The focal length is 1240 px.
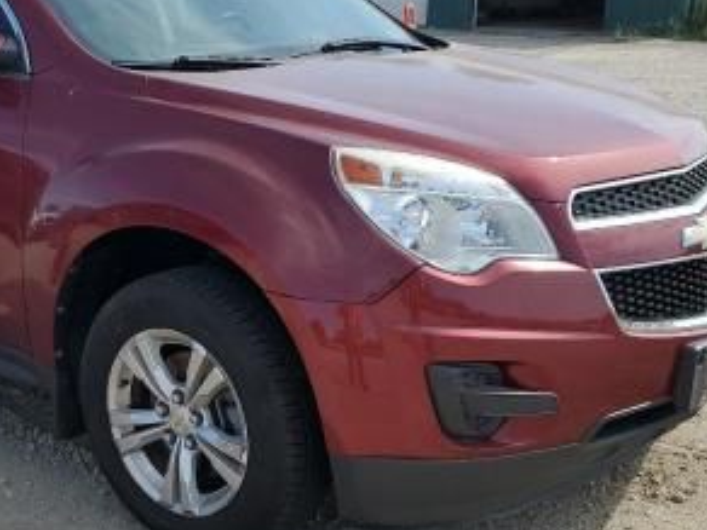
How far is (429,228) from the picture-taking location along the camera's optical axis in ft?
10.1

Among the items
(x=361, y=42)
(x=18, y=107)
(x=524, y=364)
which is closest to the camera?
(x=524, y=364)

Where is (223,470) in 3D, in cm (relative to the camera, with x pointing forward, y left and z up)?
(339, 36, -57)

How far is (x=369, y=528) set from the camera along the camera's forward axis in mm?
3410

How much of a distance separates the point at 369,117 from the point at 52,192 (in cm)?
98

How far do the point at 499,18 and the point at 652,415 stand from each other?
85.8 feet

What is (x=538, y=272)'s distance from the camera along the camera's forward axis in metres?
3.09

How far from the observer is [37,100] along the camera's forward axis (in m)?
3.65

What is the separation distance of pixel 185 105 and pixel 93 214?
1.35 ft

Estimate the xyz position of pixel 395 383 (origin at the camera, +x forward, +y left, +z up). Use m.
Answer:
(3.06, -0.10, -0.29)

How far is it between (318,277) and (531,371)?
57cm

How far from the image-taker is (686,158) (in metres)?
3.65

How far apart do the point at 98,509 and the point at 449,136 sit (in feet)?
5.32

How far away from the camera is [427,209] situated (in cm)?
309

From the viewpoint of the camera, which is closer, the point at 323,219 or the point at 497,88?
the point at 323,219

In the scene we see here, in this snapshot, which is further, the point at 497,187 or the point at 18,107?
the point at 18,107

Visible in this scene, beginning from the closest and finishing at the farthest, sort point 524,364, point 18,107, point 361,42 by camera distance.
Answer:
point 524,364
point 18,107
point 361,42

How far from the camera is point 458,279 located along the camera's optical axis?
3.04m

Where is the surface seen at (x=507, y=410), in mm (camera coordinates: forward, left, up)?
(3078, -370, -354)

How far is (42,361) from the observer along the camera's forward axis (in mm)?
3762

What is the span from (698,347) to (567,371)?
1.43 feet

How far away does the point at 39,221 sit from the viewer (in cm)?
362
